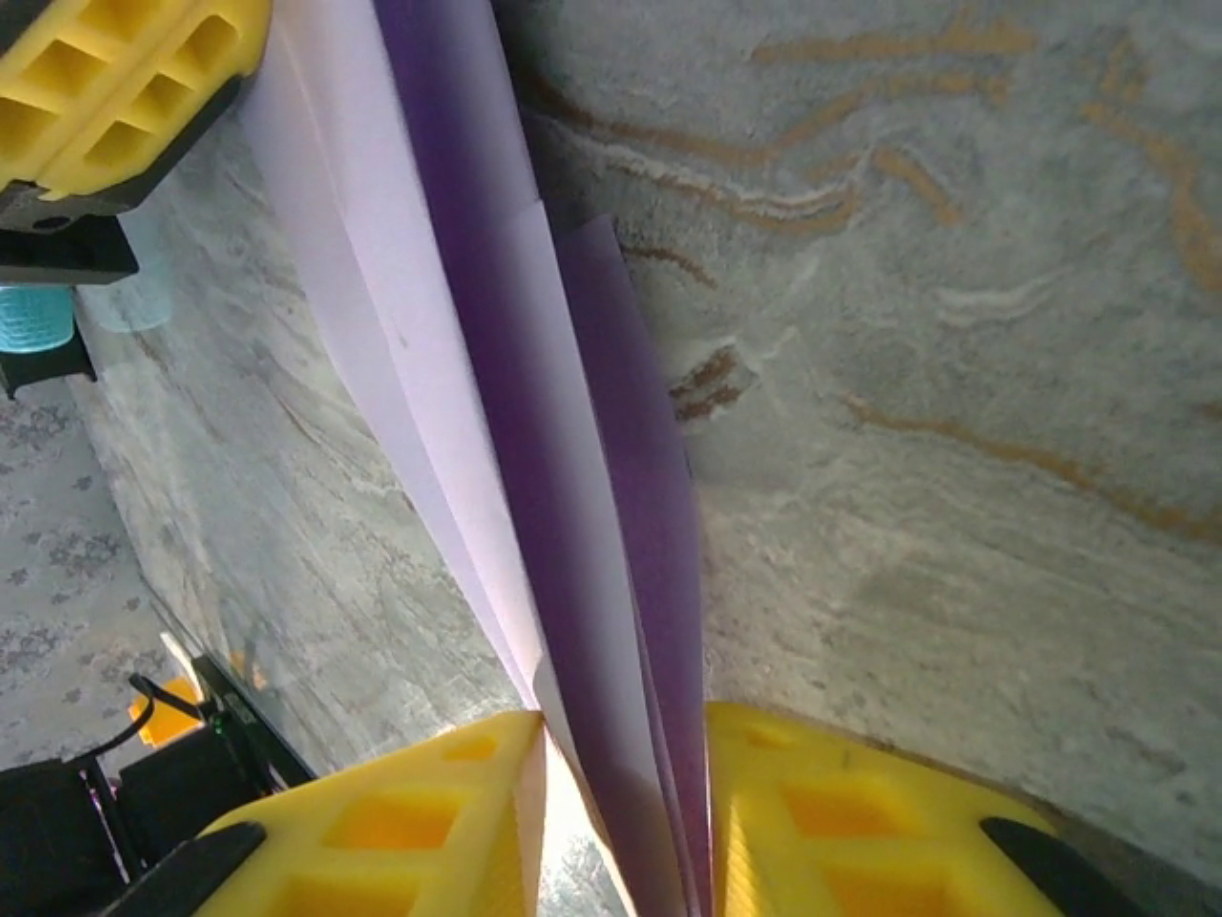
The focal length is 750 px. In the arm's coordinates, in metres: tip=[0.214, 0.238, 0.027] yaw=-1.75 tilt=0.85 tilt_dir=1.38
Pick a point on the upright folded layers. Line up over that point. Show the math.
Upright folded layers: pixel (573, 478)
Going straight down, the gripper lands at: (622, 741)
Error right in the image: about -0.013 m
Error up in the image: about 0.031 m
Image right, in the arm's axes = (cos(yaw), sin(yaw)) = (cos(-1.75), sin(-1.75)) = (-0.178, -0.984)
Image up, in the arm's axes = (-sin(yaw), cos(yaw)) = (0.984, -0.178)
Move = error right * image right + error up * image up = -0.013 * (-0.178, -0.984) + 0.031 * (0.984, -0.178) = (0.033, 0.007) m
New position = tip + move = (0.214, 0.238) + (0.033, 0.007) = (0.247, 0.245) m
Distance to move = sqrt(0.033^2 + 0.007^2) = 0.034 m
Lined up already (within 0.02 m)? 0.034 >= 0.02, so no
